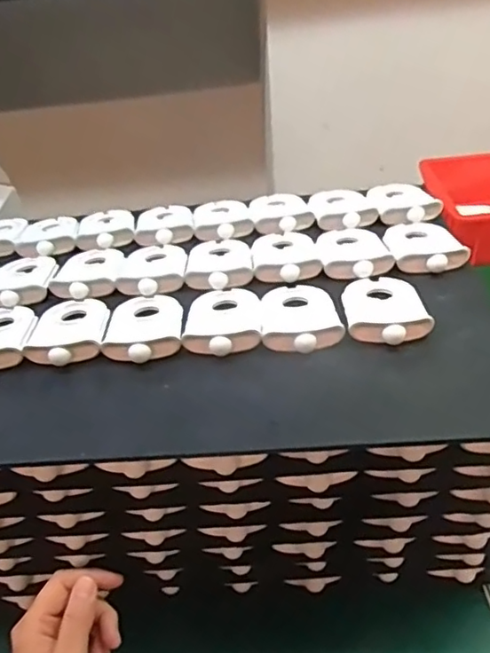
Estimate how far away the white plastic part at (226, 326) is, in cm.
45.7
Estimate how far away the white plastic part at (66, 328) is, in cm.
46.7
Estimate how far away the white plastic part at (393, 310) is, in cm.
44.8
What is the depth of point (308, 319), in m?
0.443
